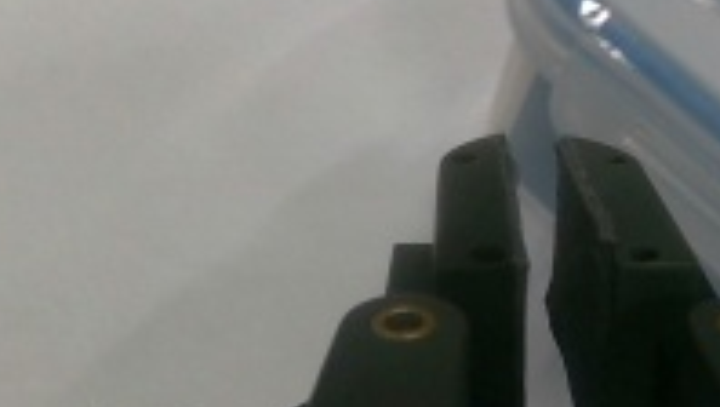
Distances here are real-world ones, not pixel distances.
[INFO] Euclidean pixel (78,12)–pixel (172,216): 2 inches
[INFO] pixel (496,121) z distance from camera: 6 inches
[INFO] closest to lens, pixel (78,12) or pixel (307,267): pixel (307,267)
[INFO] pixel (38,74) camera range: 6 inches
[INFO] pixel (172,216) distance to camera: 5 inches
